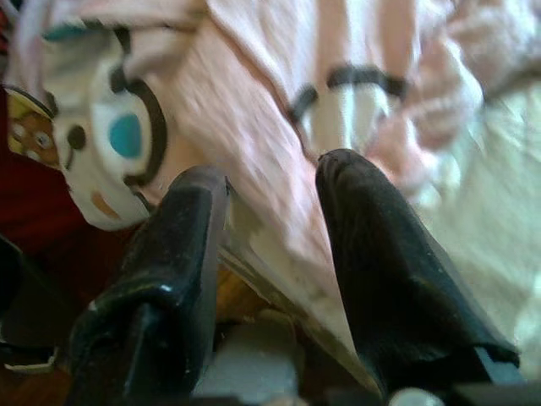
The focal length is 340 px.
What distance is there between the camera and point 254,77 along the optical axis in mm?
168

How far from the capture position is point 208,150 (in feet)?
0.59

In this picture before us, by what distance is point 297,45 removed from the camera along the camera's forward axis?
0.17 metres

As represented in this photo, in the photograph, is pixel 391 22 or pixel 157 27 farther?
pixel 157 27

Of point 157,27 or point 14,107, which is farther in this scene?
point 14,107

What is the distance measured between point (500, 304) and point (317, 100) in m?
0.15

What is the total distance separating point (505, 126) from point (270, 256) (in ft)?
0.56

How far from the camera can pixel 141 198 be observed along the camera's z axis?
22.1 centimetres

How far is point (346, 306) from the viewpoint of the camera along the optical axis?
3.29 inches

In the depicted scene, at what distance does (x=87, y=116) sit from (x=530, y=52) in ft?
0.88

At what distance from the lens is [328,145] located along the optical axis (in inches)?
7.01

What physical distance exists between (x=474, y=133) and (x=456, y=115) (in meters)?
0.03

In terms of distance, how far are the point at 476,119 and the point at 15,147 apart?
359mm

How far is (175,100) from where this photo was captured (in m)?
0.19

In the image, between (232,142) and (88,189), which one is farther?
(88,189)

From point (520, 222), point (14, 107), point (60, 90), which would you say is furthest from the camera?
point (14, 107)

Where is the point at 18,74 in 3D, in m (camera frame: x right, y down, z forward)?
(-0.203, -0.103, 0.282)

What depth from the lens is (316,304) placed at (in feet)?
0.73

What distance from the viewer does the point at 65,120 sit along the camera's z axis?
243 millimetres

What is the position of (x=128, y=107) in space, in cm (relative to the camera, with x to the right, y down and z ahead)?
(-8.5, -5.7, 21.1)

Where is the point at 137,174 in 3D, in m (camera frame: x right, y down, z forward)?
(-0.081, -0.016, 0.216)

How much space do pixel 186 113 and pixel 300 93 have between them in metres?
0.06

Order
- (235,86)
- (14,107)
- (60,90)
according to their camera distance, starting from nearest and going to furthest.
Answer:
1. (235,86)
2. (60,90)
3. (14,107)
